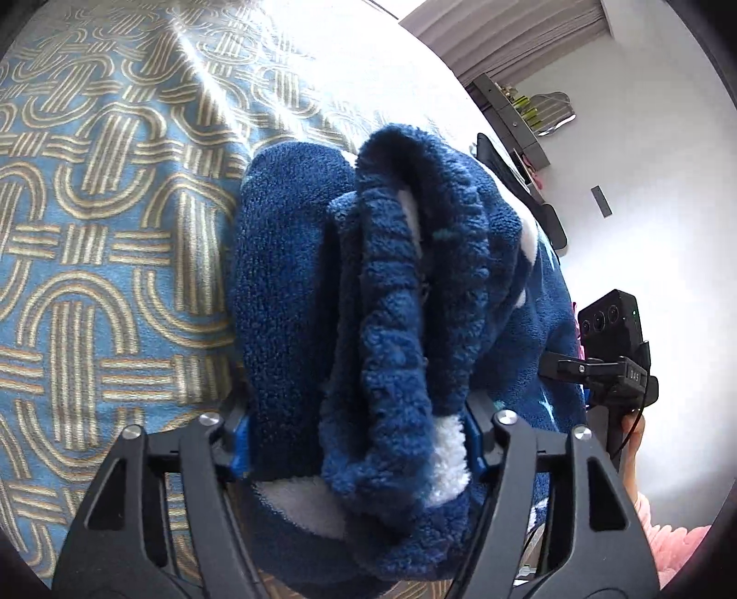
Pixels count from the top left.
> Determine whether pixel <184, 194> is located at a distance greater than 2 inches from the camera.
yep
> Determine whether pixel <582, 414> is located at a distance greater than 17 inches from the camera.
nope
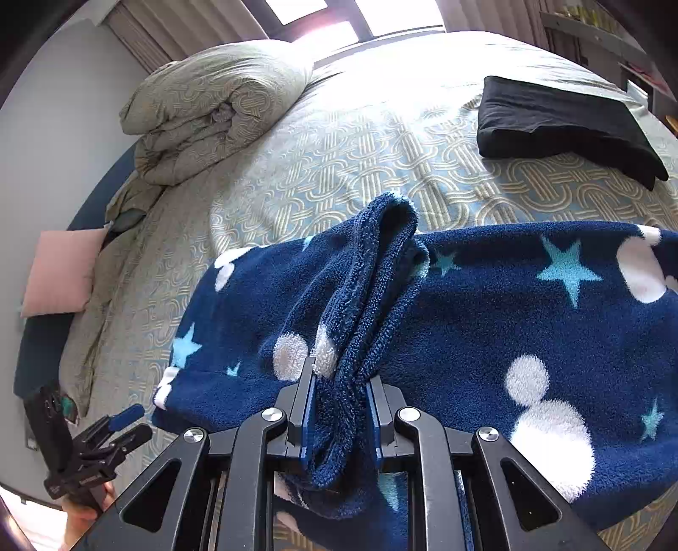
> Determine whether pixel <399, 465> is located at a distance greater than 4 inches from the camera.
nope
> Determine whether pixel <328, 363> is located at a distance greater than 5.6 inches from the camera.
nope
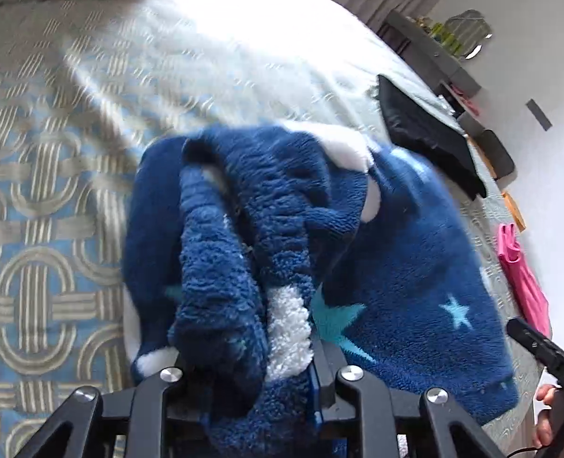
> Determine whether pixel <11, 287> is located at a distance greater than 2.5 inches from the camera.
yep
> Determine whether pixel <45, 350> is located at a distance greater than 2 inches from the camera.
yep
